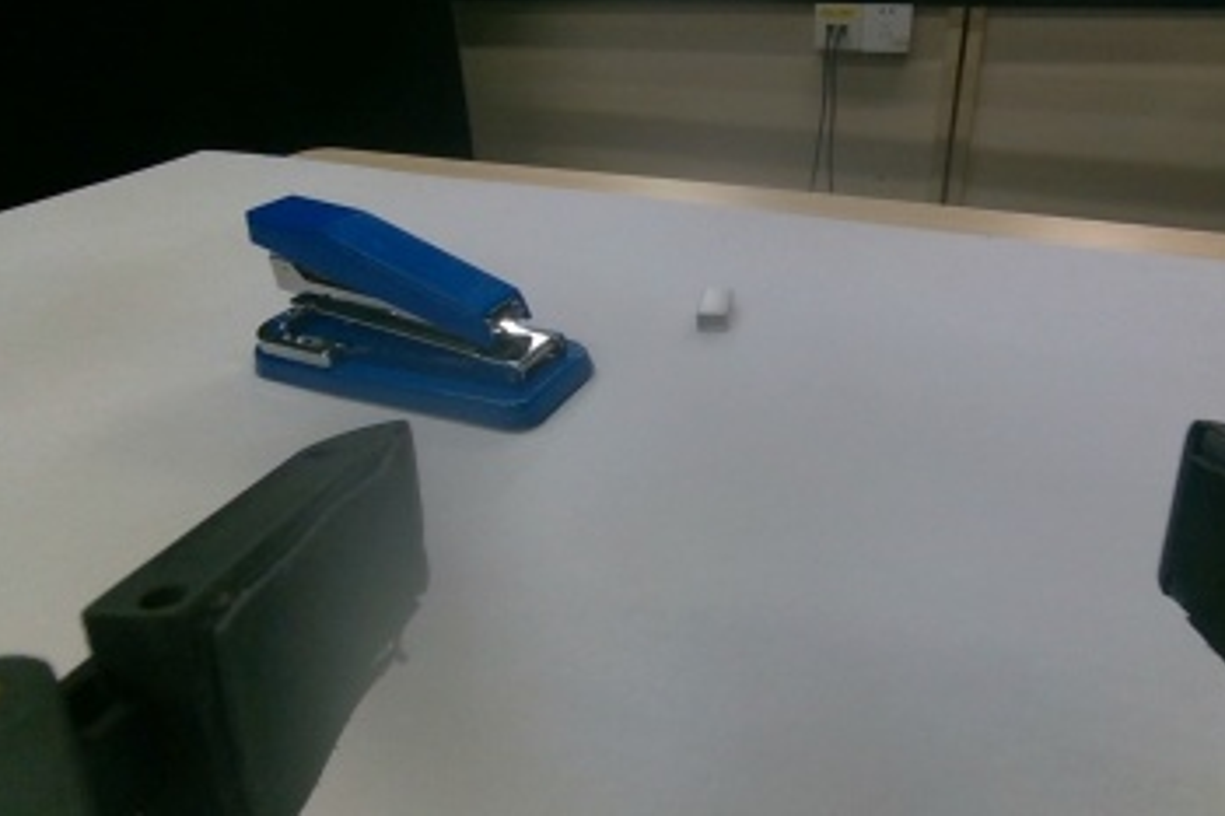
The width of the blue stapler at x=404, y=334 is 5.8 cm.
Straight-line distance, the small staple block at x=712, y=316 to the blue stapler at x=404, y=334: 11.8 cm.
The small staple block at x=712, y=316 is at a depth of 31.3 cm.
